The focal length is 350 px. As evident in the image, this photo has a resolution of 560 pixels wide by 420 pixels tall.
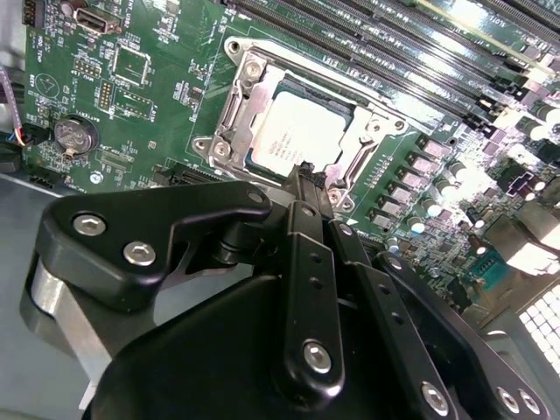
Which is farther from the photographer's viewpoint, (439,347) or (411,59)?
(411,59)

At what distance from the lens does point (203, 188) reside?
4.04 inches

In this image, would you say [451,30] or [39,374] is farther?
[451,30]

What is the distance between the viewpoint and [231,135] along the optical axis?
18.9 cm

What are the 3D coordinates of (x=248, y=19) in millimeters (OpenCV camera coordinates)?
(-14, -88, 161)

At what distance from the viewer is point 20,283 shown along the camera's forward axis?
0.525 ft

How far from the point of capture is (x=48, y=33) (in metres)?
0.168

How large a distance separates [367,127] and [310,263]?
11.3 cm

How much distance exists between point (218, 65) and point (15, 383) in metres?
0.161

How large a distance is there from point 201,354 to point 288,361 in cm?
1.6

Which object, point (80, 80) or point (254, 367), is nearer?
point (254, 367)

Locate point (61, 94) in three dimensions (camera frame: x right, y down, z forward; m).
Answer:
(-0.117, -0.061, 0.184)

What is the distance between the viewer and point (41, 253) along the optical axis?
2.77 inches

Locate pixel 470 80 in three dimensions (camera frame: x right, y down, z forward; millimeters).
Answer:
(94, -63, 169)

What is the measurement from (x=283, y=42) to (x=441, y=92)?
0.083 metres

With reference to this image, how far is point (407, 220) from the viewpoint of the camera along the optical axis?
0.218 m

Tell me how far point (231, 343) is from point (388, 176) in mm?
160

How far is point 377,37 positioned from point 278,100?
0.054 meters

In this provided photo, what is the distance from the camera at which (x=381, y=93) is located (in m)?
0.175

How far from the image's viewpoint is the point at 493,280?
0.228 metres

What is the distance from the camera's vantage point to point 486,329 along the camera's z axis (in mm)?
223

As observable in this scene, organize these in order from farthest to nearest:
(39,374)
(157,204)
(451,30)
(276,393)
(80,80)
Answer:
(80,80) > (451,30) > (39,374) > (157,204) > (276,393)

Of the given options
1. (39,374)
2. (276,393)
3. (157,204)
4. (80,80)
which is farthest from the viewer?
(80,80)
